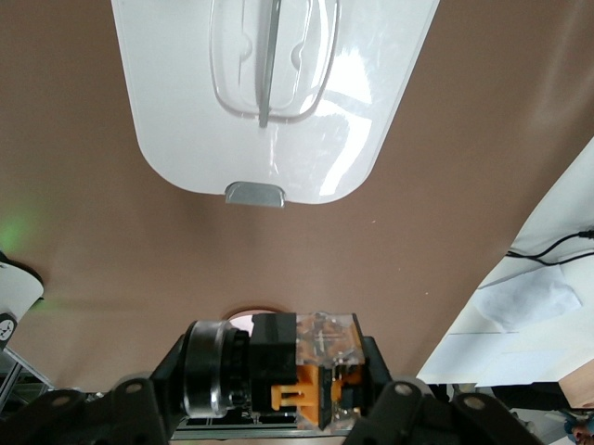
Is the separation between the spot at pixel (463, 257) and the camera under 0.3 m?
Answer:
no
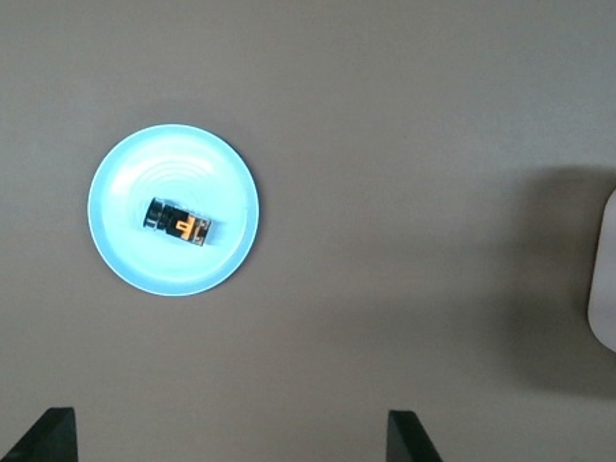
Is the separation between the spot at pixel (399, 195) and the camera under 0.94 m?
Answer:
yes
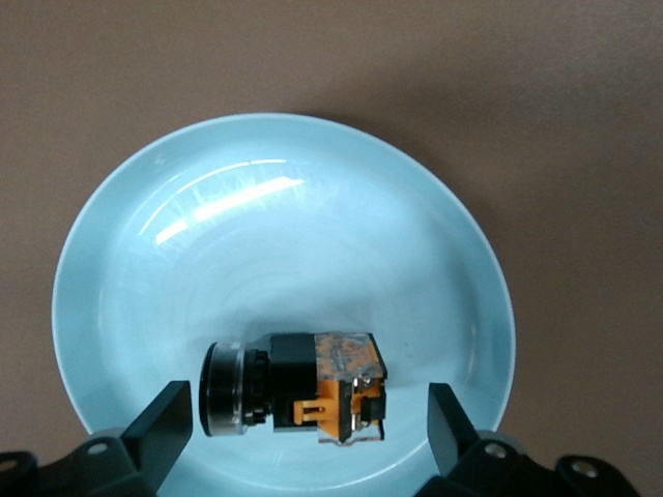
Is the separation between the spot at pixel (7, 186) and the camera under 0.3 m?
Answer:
yes
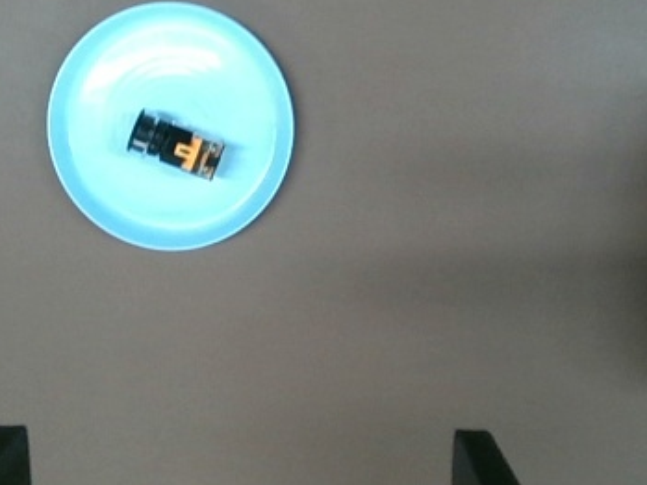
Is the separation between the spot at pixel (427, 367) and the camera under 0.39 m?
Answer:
no
